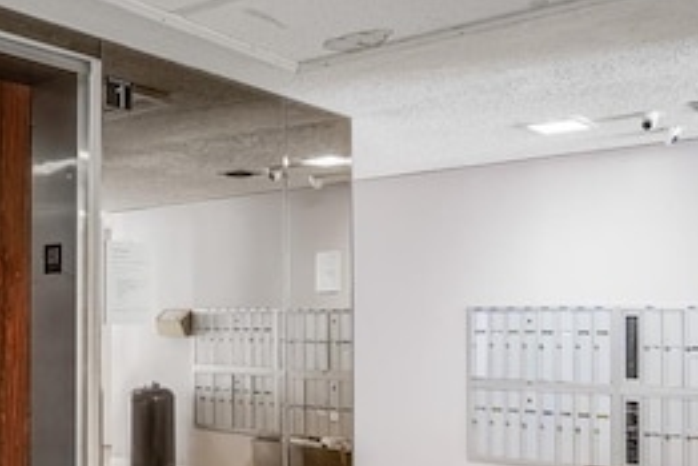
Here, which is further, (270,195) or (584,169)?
(584,169)

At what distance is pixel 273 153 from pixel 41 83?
1.11 meters

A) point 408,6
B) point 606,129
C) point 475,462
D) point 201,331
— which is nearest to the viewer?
point 408,6

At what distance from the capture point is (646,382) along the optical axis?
4.80m

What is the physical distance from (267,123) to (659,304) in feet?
8.27

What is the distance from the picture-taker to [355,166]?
18.3ft

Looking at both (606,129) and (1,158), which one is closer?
(1,158)

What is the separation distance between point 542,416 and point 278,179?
238 cm

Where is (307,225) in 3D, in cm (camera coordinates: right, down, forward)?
(-20, -3, 400)

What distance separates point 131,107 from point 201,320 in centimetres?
86

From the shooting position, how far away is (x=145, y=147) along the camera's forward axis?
130 inches

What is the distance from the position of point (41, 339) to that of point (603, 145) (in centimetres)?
333

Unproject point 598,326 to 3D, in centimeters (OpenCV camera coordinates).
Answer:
(147, 56, 500)

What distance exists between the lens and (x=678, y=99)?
398cm

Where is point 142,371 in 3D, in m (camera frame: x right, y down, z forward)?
(-0.78, 0.53, 3.13)

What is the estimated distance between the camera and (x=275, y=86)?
3698mm

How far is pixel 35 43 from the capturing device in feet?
9.59

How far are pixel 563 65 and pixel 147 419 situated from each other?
6.99 ft

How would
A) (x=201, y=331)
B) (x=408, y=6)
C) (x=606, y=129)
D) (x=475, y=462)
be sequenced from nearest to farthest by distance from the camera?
1. (x=408, y=6)
2. (x=201, y=331)
3. (x=606, y=129)
4. (x=475, y=462)

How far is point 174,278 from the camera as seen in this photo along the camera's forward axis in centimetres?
329

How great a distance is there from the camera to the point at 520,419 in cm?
522

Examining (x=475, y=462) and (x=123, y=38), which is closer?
(x=123, y=38)

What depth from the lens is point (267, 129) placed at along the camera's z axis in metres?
3.86
